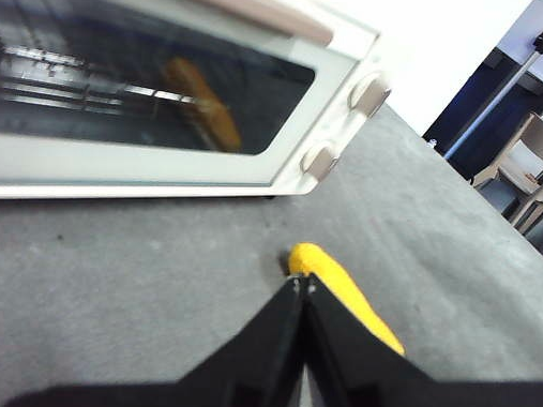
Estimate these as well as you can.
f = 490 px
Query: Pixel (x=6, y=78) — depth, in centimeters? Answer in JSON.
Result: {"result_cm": 24.3}
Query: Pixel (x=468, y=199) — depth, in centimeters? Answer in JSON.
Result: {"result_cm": 88.8}
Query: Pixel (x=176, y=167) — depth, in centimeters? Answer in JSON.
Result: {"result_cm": 35.9}
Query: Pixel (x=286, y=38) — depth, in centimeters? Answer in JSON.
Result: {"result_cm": 31.1}
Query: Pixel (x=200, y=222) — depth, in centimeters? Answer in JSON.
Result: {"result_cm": 41.6}
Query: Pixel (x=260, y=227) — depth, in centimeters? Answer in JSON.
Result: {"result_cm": 45.6}
